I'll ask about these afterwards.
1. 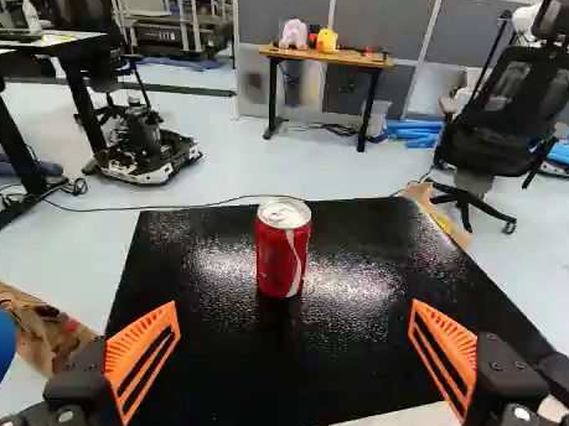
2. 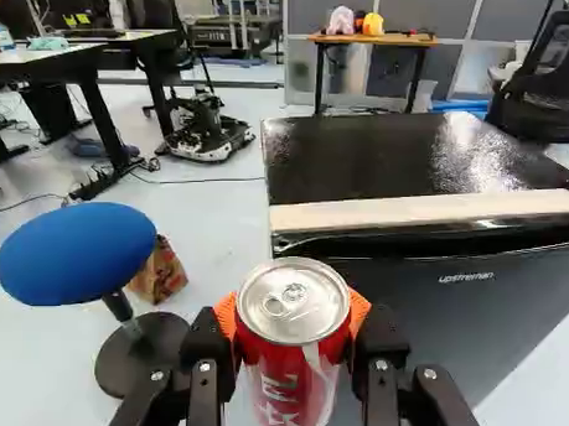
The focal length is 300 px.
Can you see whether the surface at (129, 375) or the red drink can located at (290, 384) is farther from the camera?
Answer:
the surface at (129, 375)
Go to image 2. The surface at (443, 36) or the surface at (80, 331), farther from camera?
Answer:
the surface at (443, 36)
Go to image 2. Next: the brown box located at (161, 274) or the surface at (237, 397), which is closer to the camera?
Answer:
the surface at (237, 397)
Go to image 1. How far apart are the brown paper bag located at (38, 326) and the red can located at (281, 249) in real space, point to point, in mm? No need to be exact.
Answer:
~1001 mm
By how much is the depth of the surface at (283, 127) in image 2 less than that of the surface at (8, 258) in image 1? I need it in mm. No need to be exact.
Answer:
788 mm
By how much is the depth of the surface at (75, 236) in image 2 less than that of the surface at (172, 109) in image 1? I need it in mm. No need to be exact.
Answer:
2748 mm
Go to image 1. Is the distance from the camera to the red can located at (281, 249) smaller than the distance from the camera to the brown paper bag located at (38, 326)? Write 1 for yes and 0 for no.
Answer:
1
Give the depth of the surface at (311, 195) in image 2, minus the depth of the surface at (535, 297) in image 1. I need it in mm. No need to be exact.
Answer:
-1000 mm
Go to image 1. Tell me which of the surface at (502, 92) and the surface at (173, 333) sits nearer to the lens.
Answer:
the surface at (173, 333)
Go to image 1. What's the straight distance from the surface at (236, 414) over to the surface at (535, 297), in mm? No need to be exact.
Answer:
~1771 mm
